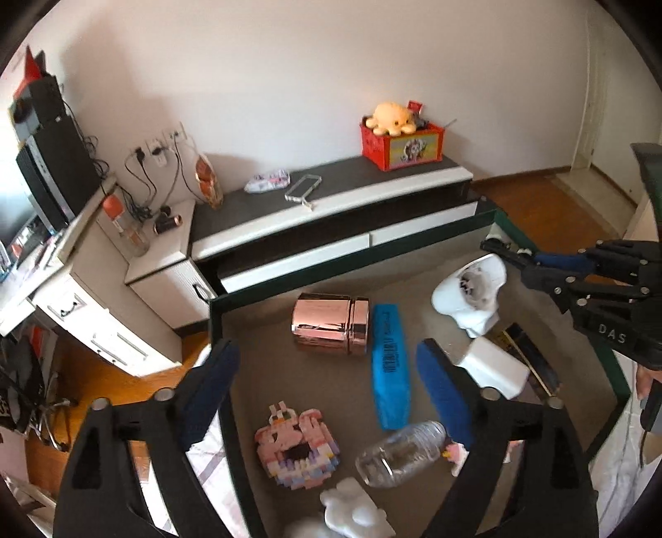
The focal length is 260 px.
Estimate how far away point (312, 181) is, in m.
0.972
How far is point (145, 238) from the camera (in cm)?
80.7
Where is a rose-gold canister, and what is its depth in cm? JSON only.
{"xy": [332, 324], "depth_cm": 17.1}
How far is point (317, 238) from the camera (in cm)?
91.1
